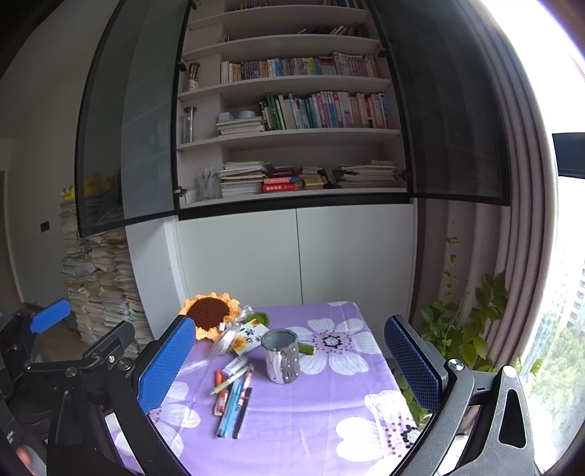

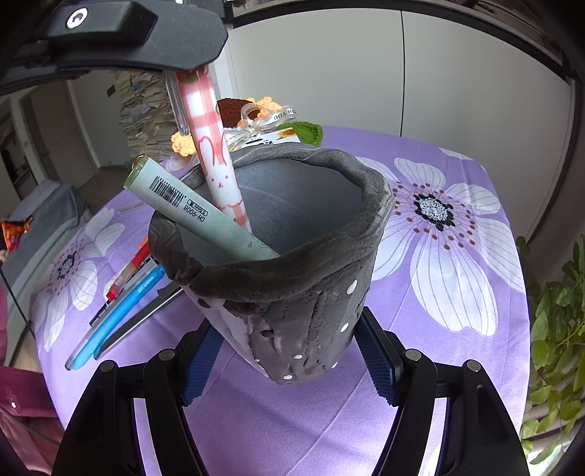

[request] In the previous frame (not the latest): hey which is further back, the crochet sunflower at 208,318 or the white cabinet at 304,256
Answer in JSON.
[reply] {"answer": "white cabinet"}
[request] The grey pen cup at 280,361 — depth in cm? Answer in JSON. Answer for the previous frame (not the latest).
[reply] {"answer_cm": 38.8}
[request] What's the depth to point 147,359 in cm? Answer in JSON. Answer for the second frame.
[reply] {"answer_cm": 12.2}
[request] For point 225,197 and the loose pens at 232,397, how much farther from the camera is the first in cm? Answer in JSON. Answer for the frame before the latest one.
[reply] {"answer_cm": 55.6}
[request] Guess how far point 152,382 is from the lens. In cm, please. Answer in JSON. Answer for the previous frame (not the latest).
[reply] {"answer_cm": 6.4}
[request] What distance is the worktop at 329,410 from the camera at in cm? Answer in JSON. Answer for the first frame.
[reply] {"answer_cm": 32.6}
